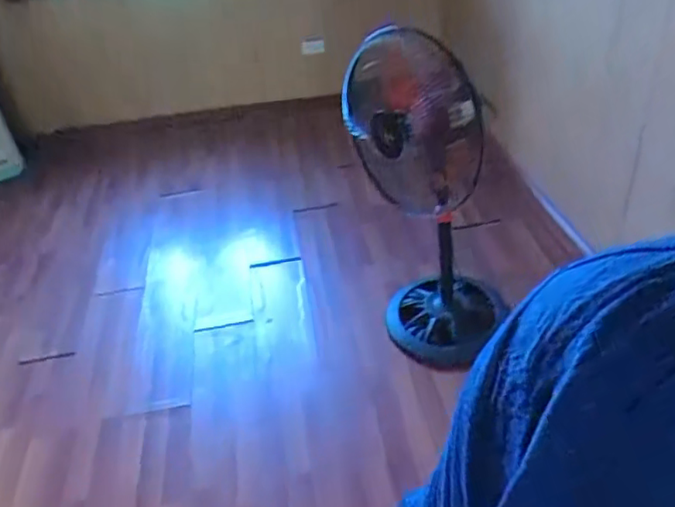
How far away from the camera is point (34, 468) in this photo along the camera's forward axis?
5.760 feet

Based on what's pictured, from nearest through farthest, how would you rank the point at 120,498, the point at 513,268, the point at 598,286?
the point at 598,286 < the point at 120,498 < the point at 513,268

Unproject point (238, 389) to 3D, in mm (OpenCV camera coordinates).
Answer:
(-315, 434, 1899)

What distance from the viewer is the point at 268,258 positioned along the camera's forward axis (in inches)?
86.01

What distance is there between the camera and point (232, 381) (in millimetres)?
1893

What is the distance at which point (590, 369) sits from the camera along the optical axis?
20.0cm

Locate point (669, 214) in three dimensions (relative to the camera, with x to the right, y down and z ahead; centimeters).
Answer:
(80.4, -9.5, 144.0)

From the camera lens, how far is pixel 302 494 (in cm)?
190.7

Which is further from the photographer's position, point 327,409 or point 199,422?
point 327,409

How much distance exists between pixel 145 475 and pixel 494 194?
1258 millimetres

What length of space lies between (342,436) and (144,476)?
2.178ft

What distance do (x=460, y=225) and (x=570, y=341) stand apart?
158.1 centimetres

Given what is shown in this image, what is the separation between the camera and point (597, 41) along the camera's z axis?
4.667 ft

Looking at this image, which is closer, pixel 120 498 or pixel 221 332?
pixel 120 498

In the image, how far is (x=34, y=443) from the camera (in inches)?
68.34

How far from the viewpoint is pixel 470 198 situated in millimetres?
1521

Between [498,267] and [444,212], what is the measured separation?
41.7 cm

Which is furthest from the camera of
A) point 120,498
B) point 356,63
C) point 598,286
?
point 120,498

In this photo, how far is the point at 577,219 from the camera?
58.23 inches

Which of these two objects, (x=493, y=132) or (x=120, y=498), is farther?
(x=120, y=498)

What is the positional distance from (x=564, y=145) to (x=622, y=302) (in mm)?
1319

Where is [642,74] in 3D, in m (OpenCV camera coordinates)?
(0.735, -0.431, 1.430)

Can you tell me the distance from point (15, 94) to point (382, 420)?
6.552ft
